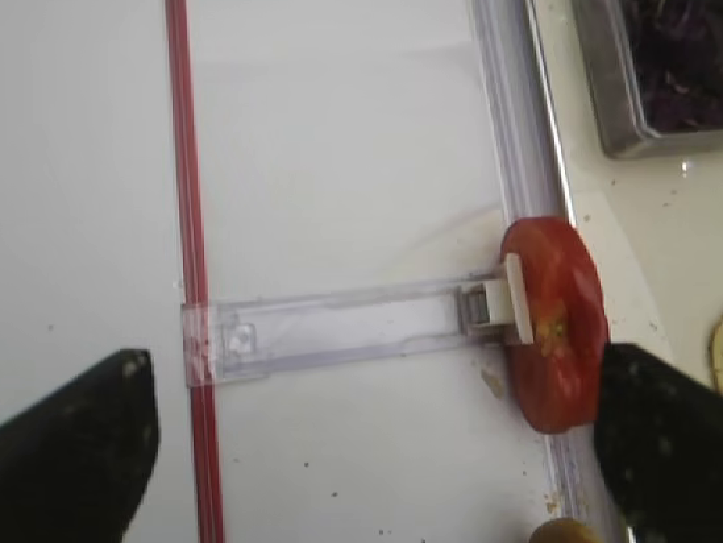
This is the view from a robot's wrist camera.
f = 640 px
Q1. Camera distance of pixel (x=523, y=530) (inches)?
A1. 12.2in.

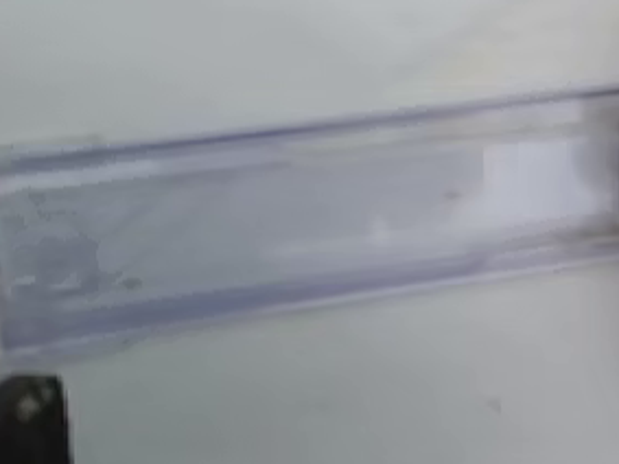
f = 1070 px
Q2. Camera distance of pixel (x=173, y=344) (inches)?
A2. 7.9in.

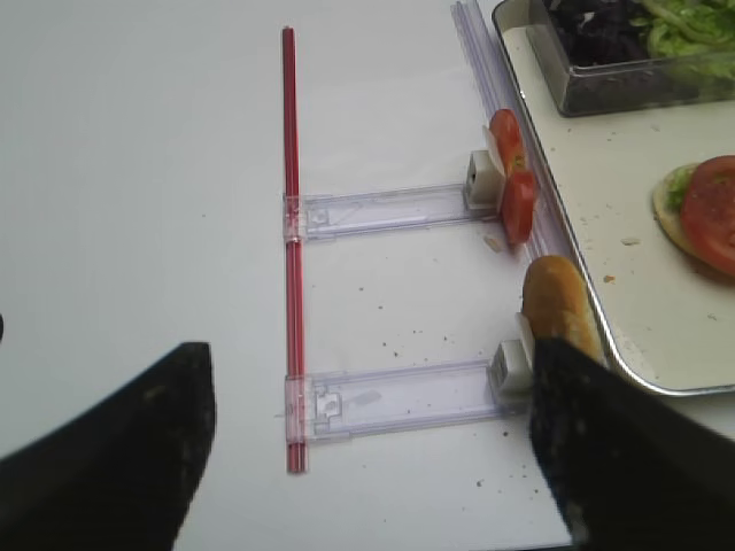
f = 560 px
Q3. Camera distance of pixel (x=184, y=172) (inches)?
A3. 17.3in.

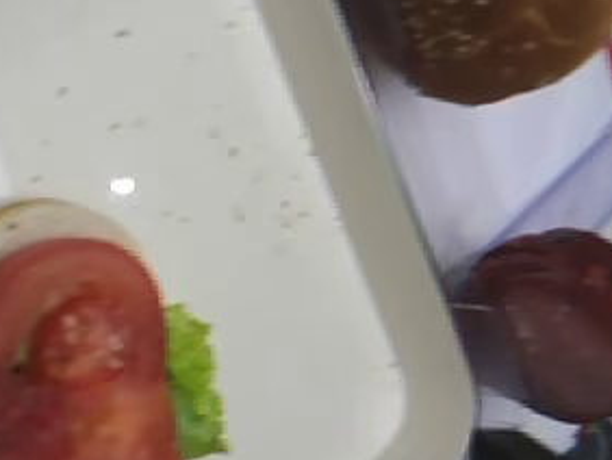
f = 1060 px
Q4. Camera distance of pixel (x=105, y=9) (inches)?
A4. 11.5in.

